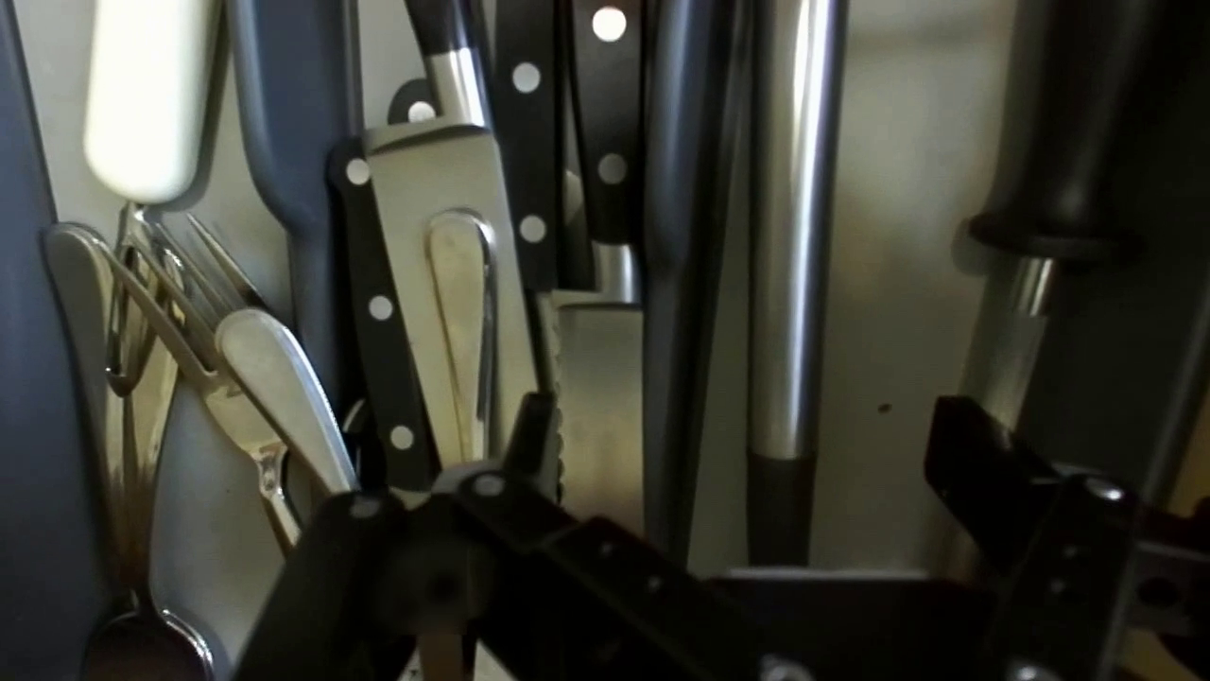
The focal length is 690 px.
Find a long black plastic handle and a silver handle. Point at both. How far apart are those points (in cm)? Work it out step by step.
Long black plastic handle: pixel (686, 236), depth ≈ 17.9 cm
Silver handle: pixel (792, 236), depth ≈ 17.0 cm
Gap across the image ≈ 2.5 cm
Depth gap = 17.9 − 17.0 = 0.9 cm
Distance = √(gap across the image² + depth gap²) = √(2.5² + 0.9²) = 2.7 cm
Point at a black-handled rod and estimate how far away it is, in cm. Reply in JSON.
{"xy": [1029, 283], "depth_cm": 17.3}
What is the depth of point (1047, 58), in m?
0.164
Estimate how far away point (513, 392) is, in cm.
20.1
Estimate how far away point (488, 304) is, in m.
0.194
